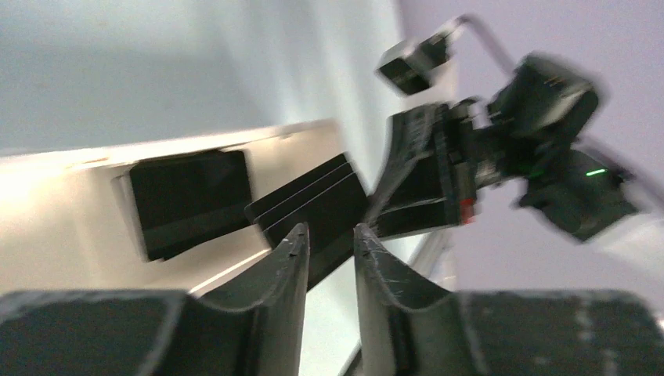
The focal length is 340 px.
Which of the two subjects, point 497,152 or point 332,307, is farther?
point 332,307

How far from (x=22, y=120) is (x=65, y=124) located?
0.018 m

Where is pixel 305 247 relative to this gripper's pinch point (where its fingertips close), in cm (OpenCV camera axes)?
(-1.0, 0.4, -1.8)

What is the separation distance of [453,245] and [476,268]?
74mm

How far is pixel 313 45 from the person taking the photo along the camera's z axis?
395mm

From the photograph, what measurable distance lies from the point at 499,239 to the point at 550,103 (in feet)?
1.809

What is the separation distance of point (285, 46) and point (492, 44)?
1.451 ft

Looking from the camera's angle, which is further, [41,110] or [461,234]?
[461,234]

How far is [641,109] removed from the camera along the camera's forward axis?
544 millimetres

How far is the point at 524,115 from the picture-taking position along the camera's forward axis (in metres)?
0.281

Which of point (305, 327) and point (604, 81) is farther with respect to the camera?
point (604, 81)

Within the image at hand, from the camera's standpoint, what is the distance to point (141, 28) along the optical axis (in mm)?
226

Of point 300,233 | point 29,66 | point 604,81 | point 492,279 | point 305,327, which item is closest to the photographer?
point 300,233

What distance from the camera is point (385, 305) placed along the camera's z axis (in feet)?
0.209

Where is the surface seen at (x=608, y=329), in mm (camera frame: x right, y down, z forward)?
(26, 13, 32)

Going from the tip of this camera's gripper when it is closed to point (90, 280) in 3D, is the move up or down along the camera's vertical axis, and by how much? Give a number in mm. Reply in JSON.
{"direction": "down", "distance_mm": 35}

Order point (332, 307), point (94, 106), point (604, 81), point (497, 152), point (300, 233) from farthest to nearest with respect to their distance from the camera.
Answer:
point (604, 81), point (332, 307), point (497, 152), point (94, 106), point (300, 233)

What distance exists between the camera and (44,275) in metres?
0.177

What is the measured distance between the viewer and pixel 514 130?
0.952 ft

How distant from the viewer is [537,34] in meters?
0.574

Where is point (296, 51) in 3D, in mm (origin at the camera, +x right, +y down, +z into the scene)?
(-42, -150, 368)

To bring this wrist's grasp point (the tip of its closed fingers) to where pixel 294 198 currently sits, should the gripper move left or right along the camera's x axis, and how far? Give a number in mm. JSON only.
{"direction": "left", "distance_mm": 25}

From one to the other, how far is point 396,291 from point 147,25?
0.251 m

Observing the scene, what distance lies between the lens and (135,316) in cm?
3.3

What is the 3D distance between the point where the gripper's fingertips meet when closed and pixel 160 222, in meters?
0.110

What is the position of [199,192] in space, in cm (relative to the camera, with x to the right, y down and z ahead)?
(-8.8, 0.3, 21.8)

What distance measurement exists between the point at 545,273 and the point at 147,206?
0.792m
